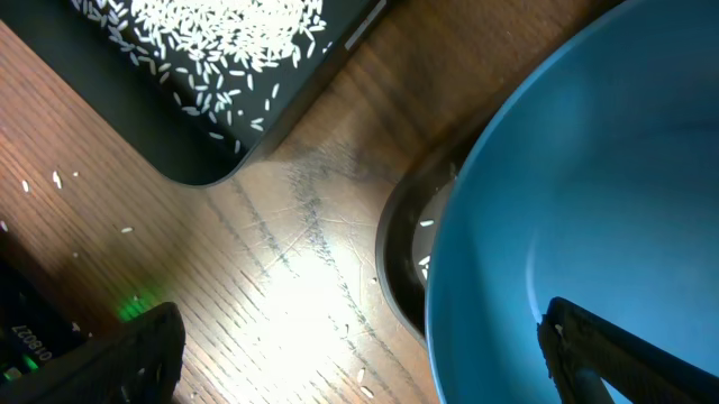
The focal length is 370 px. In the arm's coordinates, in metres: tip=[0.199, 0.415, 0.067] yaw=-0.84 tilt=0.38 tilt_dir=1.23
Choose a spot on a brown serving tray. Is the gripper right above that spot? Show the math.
Brown serving tray: pixel (400, 258)
Spot straight below the gripper: (384, 267)
Gap right in the picture ≈ 0.006 m
Gap up in the picture ≈ 0.002 m
Picture right, in the arm's axes = (cos(yaw), sin(yaw)) = (cos(-0.84), sin(-0.84)) = (0.667, -0.745)
Picture up, in the arm's axes = (-sin(yaw), cos(yaw)) = (0.745, 0.667)
Move = gap right × picture right + gap up × picture up = 0.006 × (0.667, -0.745) + 0.002 × (0.745, 0.667) = (0.005, -0.003) m
New position = tip + move = (0.199, 0.415) + (0.005, -0.003) = (0.204, 0.412) m
Length of the move = √(0.005² + (-0.003)²) = 0.006 m
Lined up (within 0.02 m)? 0.006 < 0.02, so yes
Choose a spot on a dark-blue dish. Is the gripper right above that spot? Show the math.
Dark-blue dish: pixel (584, 168)
Spot straight below the gripper: (384, 267)
Gap right in the picture ≈ 0.078 m
Gap up in the picture ≈ 0.043 m
Picture right, in the arm's axes = (cos(yaw), sin(yaw)) = (cos(-0.84), sin(-0.84)) = (0.667, -0.745)
Picture up, in the arm's axes = (-sin(yaw), cos(yaw)) = (0.745, 0.667)
Move = gap right × picture right + gap up × picture up = 0.078 × (0.667, -0.745) + 0.043 × (0.745, 0.667) = (0.084, -0.029) m
New position = tip + move = (0.199, 0.415) + (0.084, -0.029) = (0.283, 0.386) m
Length of the move = √(0.084² + (-0.029)²) = 0.089 m
Lined up (within 0.02 m)? 0.089 ≥ 0.02, so no
